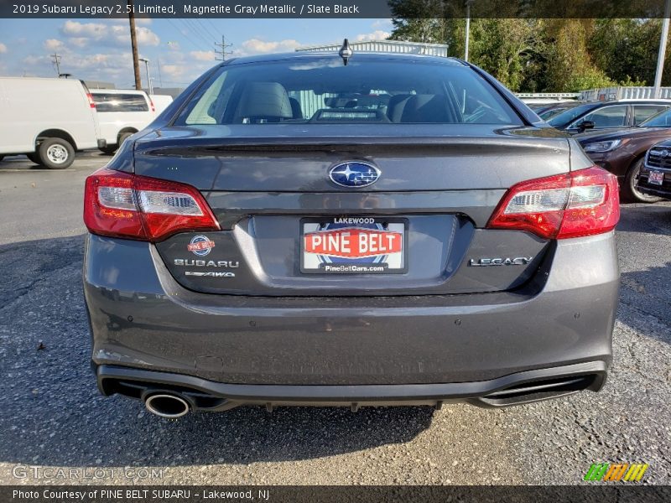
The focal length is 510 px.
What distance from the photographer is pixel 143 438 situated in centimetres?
222

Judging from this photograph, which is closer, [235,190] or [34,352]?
[235,190]

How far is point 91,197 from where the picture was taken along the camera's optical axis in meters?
1.76

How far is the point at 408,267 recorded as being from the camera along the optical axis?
1653 mm

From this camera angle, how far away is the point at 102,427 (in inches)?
89.8

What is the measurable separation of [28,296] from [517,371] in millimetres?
3655

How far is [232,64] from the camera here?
2.72m

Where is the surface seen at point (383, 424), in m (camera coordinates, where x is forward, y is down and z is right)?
(2.30, 0.79, 0.22)

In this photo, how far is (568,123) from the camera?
365 inches

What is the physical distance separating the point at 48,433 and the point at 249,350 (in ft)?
4.09

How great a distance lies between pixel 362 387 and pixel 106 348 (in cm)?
89

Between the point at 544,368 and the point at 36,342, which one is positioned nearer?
the point at 544,368

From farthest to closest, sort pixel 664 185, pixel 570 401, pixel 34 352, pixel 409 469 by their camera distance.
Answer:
pixel 664 185 → pixel 34 352 → pixel 570 401 → pixel 409 469

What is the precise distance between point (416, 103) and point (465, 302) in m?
1.11

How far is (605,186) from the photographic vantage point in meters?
1.75

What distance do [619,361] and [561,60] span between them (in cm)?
4152

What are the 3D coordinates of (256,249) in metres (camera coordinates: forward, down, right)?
(1.65, -0.01, -0.26)

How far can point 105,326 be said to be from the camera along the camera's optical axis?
1736mm

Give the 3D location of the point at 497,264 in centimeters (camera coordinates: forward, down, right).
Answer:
(167, 4, 53)

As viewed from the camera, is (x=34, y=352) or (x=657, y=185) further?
(x=657, y=185)

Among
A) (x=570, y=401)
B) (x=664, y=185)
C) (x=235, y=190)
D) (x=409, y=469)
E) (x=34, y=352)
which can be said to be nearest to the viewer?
(x=235, y=190)

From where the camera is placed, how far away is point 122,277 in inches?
66.6

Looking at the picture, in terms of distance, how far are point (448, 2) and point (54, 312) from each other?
1791 inches
